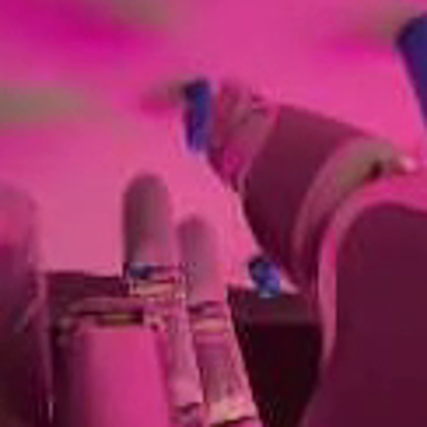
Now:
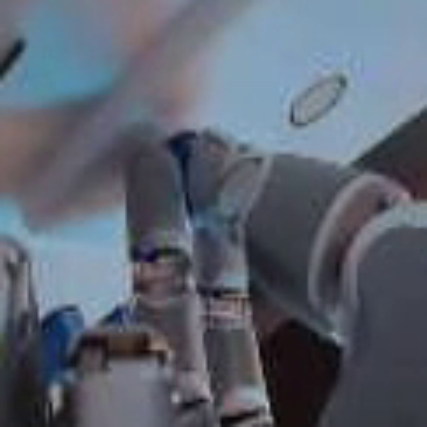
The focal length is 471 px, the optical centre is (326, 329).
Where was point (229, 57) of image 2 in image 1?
out of view
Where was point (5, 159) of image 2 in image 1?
out of view
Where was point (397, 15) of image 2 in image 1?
out of view
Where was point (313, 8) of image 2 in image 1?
out of view
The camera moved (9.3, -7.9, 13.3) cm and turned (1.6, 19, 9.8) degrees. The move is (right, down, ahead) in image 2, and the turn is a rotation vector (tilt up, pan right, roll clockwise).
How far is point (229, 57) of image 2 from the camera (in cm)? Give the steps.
In image 1: out of view, so can't triangulate
Estimated depth ~ 11.0 cm
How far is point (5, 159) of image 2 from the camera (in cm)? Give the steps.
In image 1: out of view, so can't triangulate
Estimated depth ~ 8.8 cm
